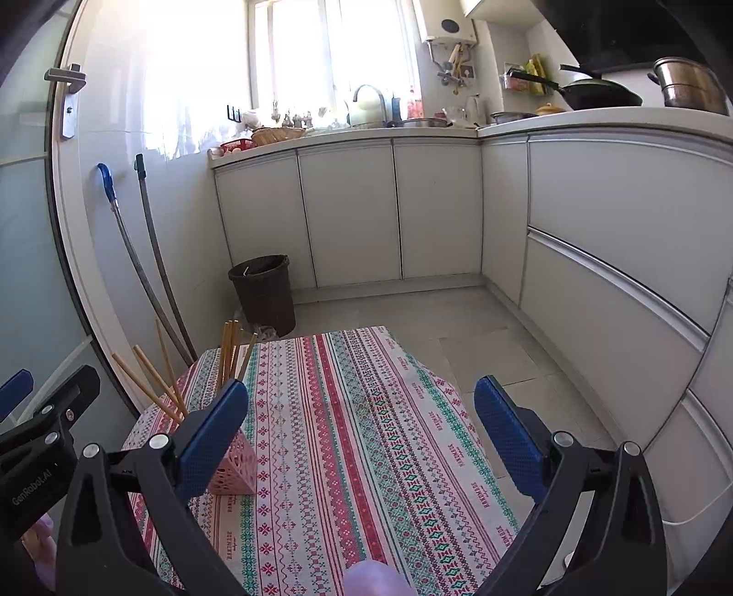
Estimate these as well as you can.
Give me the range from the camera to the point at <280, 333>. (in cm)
approx. 112.5 cm
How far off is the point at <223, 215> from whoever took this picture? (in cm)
approx. 115.0 cm
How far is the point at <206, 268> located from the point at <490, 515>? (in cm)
approx. 117.1 cm
